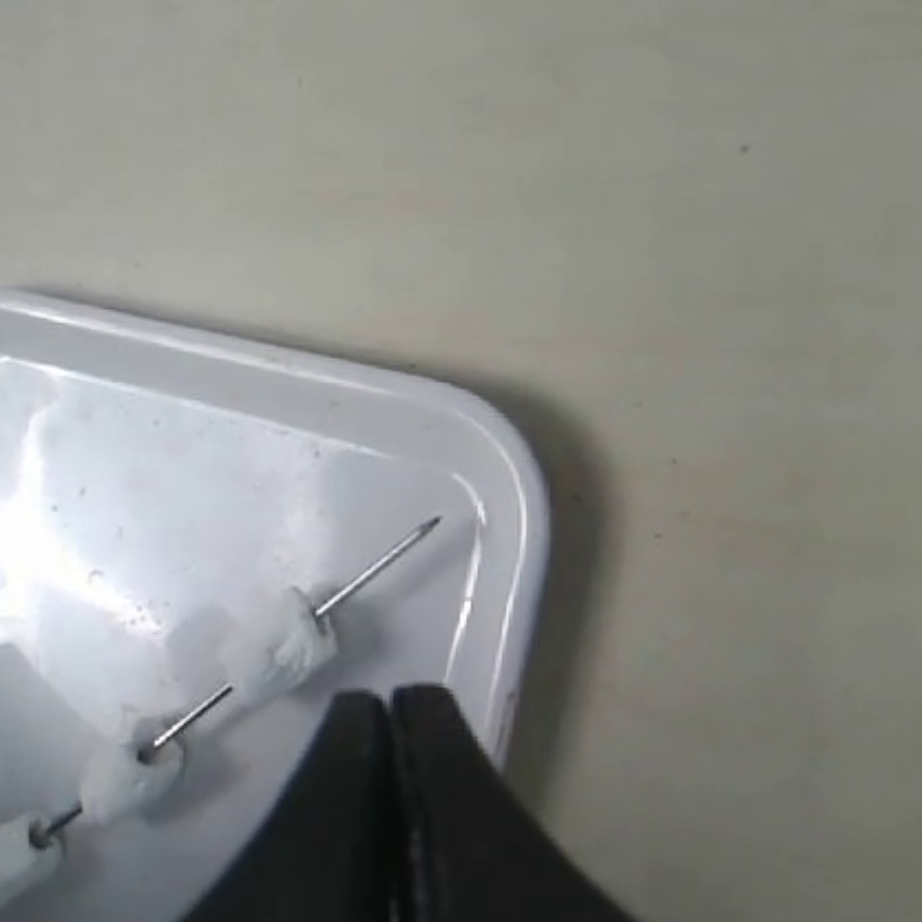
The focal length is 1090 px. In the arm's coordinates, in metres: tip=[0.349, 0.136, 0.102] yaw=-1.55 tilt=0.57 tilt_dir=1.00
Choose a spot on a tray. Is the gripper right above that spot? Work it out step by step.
Tray: at (113, 478)
Where the gripper would land: (648, 618)
Offset right in the picture ≈ -0.142 m
Offset up in the picture ≈ 0.024 m
Picture right, in the arm's axes = (cos(yaw), sin(yaw)) = (cos(-1.55), sin(-1.55)) = (0.021, -1.000)
Picture up, in the arm's axes = (-sin(yaw), cos(yaw)) = (1.000, 0.021)
Move = offset right · picture right + offset up · picture up = -0.142 · (0.021, -1.000) + 0.024 · (1.000, 0.021) = (0.021, 0.143) m
Goal = tip + move = (0.349, 0.136) + (0.021, 0.143) = (0.370, 0.279) m
Length of the move = √(0.021² + 0.143²) = 0.145 m
Lined up (within 0.02 m)? 0.145 ≥ 0.02, so no
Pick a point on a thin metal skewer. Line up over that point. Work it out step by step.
Thin metal skewer: at (40, 834)
Where the gripper would land: (648, 618)
Offset right in the picture ≈ -0.161 m
Offset up in the picture ≈ -0.074 m
Picture right, in the arm's axes = (cos(yaw), sin(yaw)) = (cos(-1.55), sin(-1.55)) = (0.021, -1.000)
Picture up, in the arm's axes = (-sin(yaw), cos(yaw)) = (1.000, 0.021)
Move = offset right · picture right + offset up · picture up = -0.161 · (0.021, -1.000) + (-0.074) · (1.000, 0.021) = (-0.077, 0.159) m
Goal = tip + move = (0.349, 0.136) + (-0.077, 0.159) = (0.272, 0.295) m
Length of the move = √((-0.077)² + 0.159²) = 0.177 m
Lined up before moving (within 0.02 m)? 0.177 ≥ 0.02, so no
